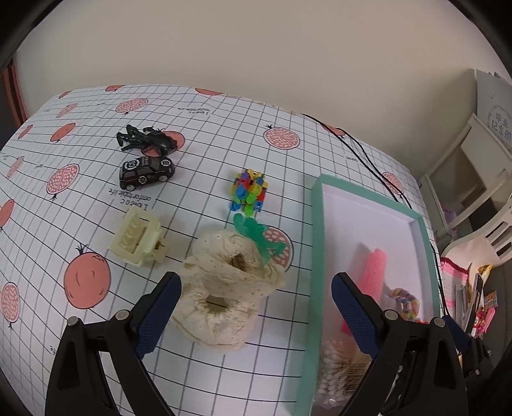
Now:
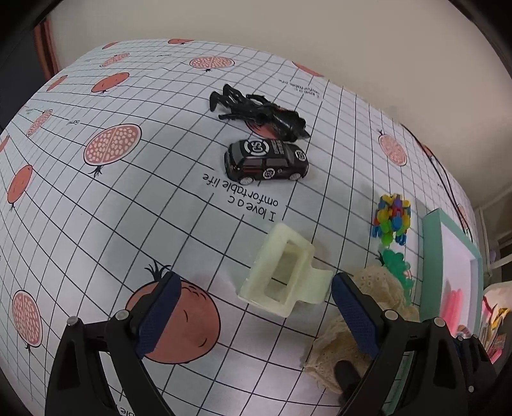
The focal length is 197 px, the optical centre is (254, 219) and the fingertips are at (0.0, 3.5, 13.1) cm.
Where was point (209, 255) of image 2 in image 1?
[107, 235]
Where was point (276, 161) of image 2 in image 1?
[143, 170]
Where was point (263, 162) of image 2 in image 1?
[135, 173]
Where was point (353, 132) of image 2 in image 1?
[233, 133]
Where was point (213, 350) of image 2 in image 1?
[106, 296]
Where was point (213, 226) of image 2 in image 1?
[111, 218]
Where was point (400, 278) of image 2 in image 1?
[257, 239]
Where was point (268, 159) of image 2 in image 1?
[138, 170]
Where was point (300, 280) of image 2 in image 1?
[144, 241]
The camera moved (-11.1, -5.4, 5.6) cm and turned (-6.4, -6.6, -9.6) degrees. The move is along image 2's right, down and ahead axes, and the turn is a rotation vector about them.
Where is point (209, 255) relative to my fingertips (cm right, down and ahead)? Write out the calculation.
Match in image 1: (107, 235)
Lens distortion: too large to triangulate
Depth ~ 13.6 cm
Right of the camera = (x - centre x) * depth / focal length = (209 - 254) * 13.6 / 197 = -3.1 cm
Down from the camera = (y - centre y) * depth / focal length = (255 - 219) * 13.6 / 197 = 2.5 cm
From the fingertips = (right, down, depth) - fingertips = (-3.1, 2.5, 13.6) - (0.0, 3.5, 13.1) = (-3.1, -1.0, 0.5) cm
If I closed now, would that point be between the fingertips? maybe
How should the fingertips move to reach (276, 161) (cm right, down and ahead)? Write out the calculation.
Match in image 1: (143, 170)
Lens distortion: too large to triangulate
Depth ~ 14.8 cm
Right of the camera ~ 1.6 cm
Down from the camera ~ -4.6 cm
From the fingertips = (right, down, depth) - fingertips = (1.6, -4.6, 14.8) - (0.0, 3.5, 13.1) = (1.6, -8.1, 1.7) cm
If I closed now, would that point be between the fingertips? no
